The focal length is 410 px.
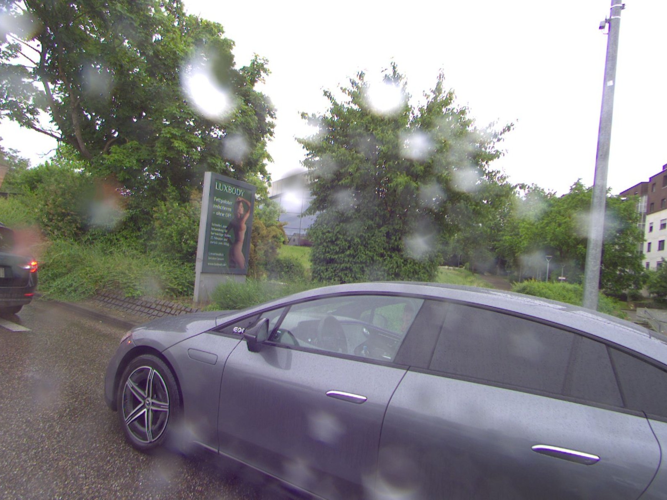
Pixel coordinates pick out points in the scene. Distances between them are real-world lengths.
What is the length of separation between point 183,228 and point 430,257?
564cm

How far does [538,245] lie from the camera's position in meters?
42.2

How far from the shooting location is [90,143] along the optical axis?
1254cm

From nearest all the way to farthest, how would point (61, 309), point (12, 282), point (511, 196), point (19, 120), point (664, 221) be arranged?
point (12, 282) < point (511, 196) < point (61, 309) < point (19, 120) < point (664, 221)

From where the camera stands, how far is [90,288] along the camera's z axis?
27.7 feet

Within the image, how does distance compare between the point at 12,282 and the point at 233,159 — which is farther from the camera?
the point at 233,159

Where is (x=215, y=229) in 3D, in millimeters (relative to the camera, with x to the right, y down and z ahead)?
(-2389, -397, 8229)

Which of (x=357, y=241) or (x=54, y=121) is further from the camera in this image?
(x=54, y=121)

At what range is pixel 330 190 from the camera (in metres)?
8.32

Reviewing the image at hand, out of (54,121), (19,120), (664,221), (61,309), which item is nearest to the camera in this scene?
(61,309)

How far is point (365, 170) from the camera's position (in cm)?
697

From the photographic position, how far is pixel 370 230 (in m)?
7.52

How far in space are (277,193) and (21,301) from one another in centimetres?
5572

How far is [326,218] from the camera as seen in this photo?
25.8 feet

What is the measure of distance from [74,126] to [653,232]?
232 ft

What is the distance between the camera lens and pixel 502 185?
7.42m

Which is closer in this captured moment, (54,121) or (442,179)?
(442,179)

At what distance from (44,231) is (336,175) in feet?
28.8

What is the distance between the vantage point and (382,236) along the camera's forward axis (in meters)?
7.31

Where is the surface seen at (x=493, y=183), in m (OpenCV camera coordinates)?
(3.29, -1.31, 8.69)

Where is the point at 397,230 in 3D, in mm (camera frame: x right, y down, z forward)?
(1185, -353, 7763)

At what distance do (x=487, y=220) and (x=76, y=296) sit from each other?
831 centimetres

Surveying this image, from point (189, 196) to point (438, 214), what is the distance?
267 inches
